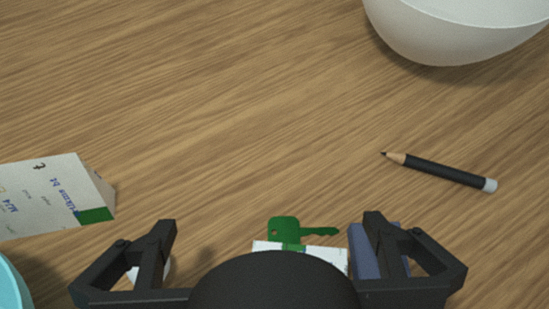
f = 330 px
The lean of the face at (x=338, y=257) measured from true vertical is 90°.
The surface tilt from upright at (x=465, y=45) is 11°.
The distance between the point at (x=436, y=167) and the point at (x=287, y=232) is 126 millimetres.
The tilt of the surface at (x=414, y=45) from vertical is 24°.
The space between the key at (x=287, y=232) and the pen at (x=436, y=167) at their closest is 73 millimetres.
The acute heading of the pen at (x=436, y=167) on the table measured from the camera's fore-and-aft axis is 71°.
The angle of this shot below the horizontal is 60°.
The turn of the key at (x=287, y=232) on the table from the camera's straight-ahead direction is 89°.
